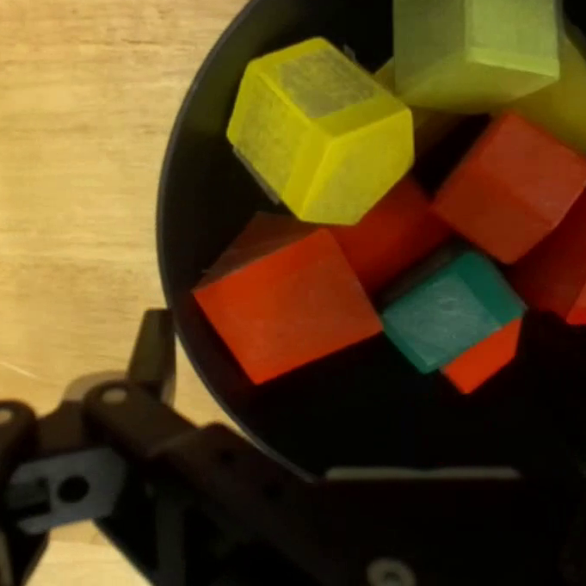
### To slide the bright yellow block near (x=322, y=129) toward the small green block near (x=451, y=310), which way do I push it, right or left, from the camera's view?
right

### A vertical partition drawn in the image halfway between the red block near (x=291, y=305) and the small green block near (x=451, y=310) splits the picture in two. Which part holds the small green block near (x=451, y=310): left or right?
right

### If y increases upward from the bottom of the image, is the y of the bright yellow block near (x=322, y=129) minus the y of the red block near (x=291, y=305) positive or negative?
positive

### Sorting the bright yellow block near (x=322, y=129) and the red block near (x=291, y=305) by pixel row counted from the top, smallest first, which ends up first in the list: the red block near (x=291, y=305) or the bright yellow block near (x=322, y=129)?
the bright yellow block

